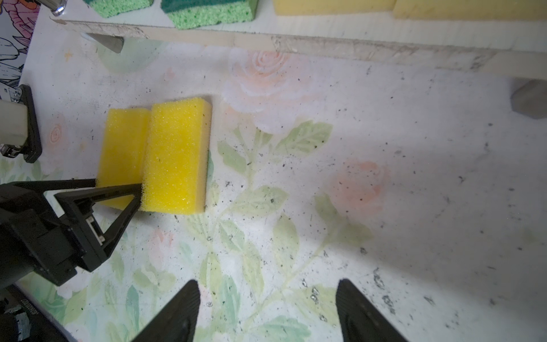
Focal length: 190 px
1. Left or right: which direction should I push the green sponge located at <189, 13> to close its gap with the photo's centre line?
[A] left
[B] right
[B]
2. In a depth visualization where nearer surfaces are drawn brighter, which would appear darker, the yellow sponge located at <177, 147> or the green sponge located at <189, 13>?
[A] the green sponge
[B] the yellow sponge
[B]
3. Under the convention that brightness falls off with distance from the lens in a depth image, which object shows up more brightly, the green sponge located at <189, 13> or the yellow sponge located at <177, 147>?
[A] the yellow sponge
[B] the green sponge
[B]
